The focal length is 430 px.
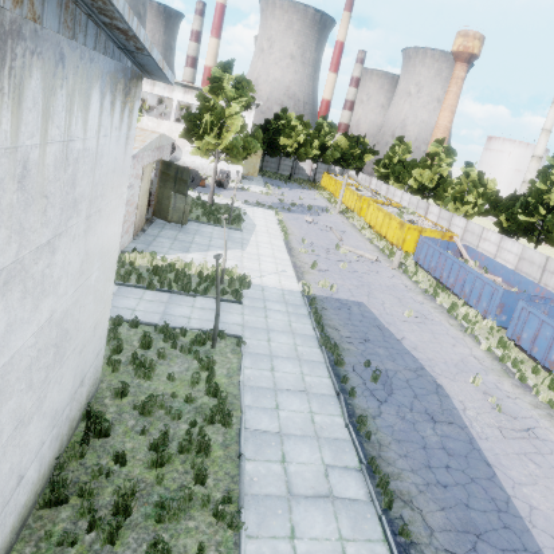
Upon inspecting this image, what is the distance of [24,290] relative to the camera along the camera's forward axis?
19.6 ft

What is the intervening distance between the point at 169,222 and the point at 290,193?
29.2 meters

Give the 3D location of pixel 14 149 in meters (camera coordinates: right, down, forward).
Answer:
(-2.80, -1.40, 4.85)

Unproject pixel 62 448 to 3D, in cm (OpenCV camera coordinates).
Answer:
(-438, 350, 973)

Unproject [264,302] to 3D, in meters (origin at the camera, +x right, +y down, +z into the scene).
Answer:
(-0.46, 1.08, 19.81)

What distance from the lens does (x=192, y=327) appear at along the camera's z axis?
16.0 meters

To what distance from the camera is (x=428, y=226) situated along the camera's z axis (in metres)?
37.2

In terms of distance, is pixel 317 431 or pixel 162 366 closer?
pixel 317 431

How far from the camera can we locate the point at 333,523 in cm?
941

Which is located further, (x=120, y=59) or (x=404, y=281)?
(x=404, y=281)

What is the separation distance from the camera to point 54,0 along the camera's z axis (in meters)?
4.91

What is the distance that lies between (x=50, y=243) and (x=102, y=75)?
284cm

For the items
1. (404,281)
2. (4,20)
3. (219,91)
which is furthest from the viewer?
(219,91)

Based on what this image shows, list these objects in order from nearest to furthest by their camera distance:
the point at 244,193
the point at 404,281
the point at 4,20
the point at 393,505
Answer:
the point at 4,20, the point at 393,505, the point at 404,281, the point at 244,193

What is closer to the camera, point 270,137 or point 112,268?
point 112,268

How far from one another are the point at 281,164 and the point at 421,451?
6796cm

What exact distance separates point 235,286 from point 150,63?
12.3 metres

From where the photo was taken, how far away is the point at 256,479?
1017 cm

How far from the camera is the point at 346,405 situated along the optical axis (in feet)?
44.2

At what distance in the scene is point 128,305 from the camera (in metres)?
16.9

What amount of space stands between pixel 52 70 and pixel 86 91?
1.25 m

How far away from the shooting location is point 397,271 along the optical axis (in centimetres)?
3007

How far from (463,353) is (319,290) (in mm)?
7765
